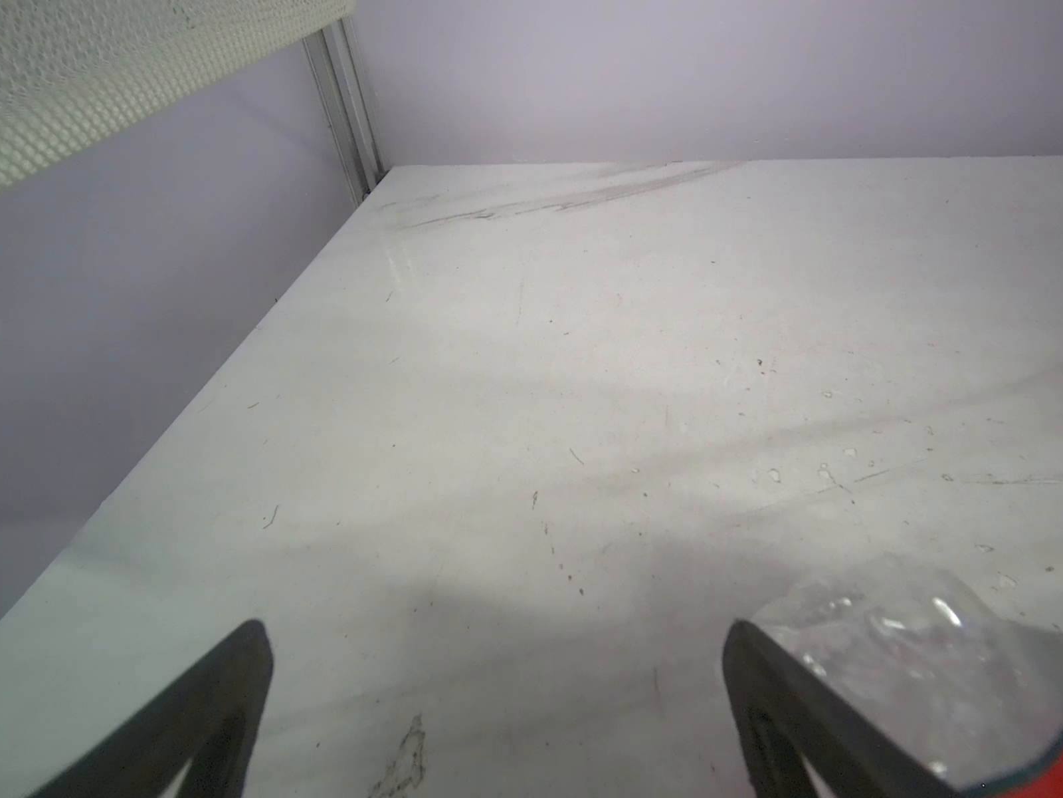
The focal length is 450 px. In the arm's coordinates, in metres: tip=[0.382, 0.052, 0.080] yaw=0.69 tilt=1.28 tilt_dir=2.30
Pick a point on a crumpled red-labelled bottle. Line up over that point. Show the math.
Crumpled red-labelled bottle: pixel (911, 642)
Going straight down, the gripper lands at: (521, 728)
Offset right in the image ≈ 0.121 m
Offset up in the image ≈ 0.016 m
Image right, in the arm's axes = (cos(yaw), sin(yaw)) = (cos(0.69), sin(0.69)) = (0.771, 0.637)
Image up, in the arm's axes = (-sin(yaw), cos(yaw)) = (-0.637, 0.771)
Move = offset right × image right + offset up × image up = 0.121 × (0.771, 0.637) + 0.016 × (-0.637, 0.771) = (0.083, 0.089) m
Goal = tip + move = (0.382, 0.052) + (0.083, 0.089) = (0.465, 0.141) m
Distance to move = √(0.083² + 0.089²) = 0.122 m
Lined up before moving (within 0.02 m)? 0.122 ≥ 0.02, so no
